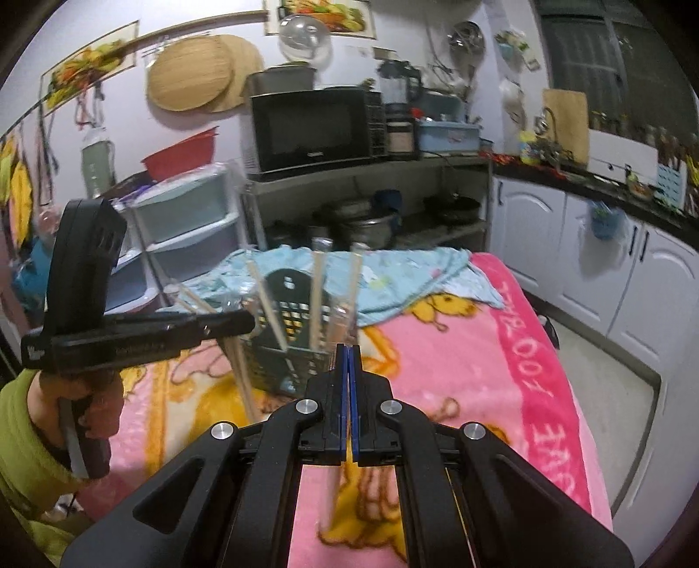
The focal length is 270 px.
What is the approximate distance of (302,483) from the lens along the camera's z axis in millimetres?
234

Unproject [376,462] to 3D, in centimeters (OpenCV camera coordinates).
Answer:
(0.9, 5.2, 6.6)

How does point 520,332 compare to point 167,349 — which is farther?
point 520,332

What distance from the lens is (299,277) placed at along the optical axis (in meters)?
0.323

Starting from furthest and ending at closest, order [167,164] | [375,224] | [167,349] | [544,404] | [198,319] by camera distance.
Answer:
[375,224]
[167,164]
[544,404]
[198,319]
[167,349]

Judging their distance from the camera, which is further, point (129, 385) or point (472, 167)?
point (472, 167)

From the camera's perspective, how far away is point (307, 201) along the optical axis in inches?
47.45

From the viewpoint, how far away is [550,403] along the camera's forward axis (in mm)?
257

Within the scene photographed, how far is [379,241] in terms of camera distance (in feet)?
3.402

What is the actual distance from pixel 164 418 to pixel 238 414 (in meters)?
0.134

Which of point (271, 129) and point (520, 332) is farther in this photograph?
point (271, 129)

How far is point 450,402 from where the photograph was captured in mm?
295

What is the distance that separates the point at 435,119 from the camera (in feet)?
3.429

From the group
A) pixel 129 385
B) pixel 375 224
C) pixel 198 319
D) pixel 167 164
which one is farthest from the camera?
pixel 375 224

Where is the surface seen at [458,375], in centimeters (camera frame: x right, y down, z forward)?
(15.7, 12.5, 34.3)

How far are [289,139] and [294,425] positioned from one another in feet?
2.769

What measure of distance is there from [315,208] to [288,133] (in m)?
0.523

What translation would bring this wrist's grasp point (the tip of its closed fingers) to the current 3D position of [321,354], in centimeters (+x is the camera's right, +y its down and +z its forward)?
(-2.8, 3.4, 14.3)

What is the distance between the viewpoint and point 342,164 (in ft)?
2.780

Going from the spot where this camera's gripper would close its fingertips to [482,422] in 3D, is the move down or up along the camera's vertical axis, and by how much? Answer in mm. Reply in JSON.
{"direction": "down", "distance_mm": 132}

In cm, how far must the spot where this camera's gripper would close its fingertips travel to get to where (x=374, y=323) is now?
34.1

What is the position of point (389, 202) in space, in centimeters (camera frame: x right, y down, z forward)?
(19.0, -38.0, 116.6)

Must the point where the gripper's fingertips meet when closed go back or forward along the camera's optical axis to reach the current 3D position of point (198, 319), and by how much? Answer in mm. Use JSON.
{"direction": "forward", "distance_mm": 28}

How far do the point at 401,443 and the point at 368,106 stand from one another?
0.973 m

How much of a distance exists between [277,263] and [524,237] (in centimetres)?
121.8

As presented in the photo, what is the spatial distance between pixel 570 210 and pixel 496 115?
0.800 metres

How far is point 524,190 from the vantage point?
105.2 centimetres
